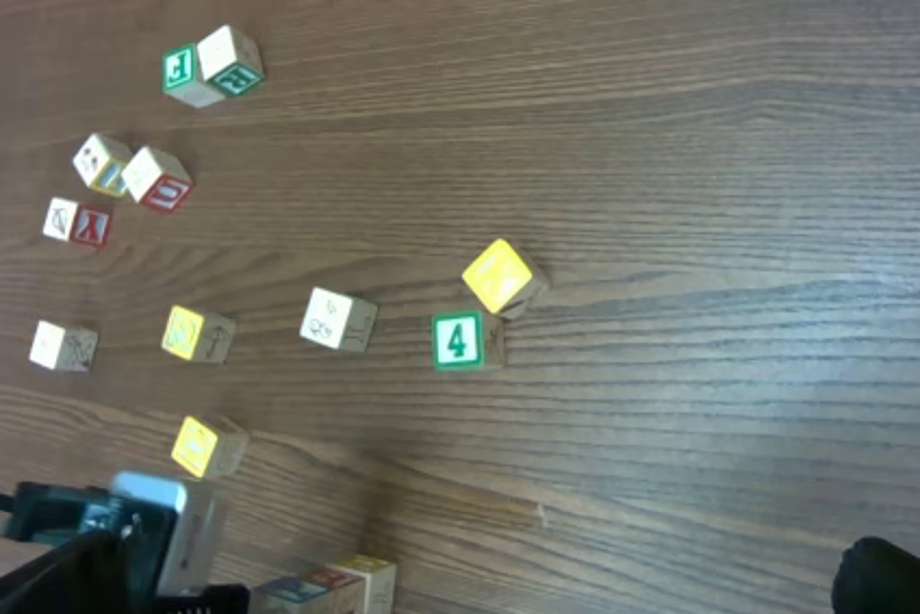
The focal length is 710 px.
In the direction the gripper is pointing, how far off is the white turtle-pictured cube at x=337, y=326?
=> 30cm
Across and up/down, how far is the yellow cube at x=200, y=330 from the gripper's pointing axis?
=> 20cm to the left / 13cm down
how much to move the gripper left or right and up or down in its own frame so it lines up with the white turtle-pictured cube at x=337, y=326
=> 10cm to the left / 11cm down
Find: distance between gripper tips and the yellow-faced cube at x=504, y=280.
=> 28cm
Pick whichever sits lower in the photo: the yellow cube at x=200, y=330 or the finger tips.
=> the finger tips
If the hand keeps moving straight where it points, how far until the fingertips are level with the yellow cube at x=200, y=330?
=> 33cm
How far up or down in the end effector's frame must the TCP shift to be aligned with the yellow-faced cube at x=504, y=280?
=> 7cm down
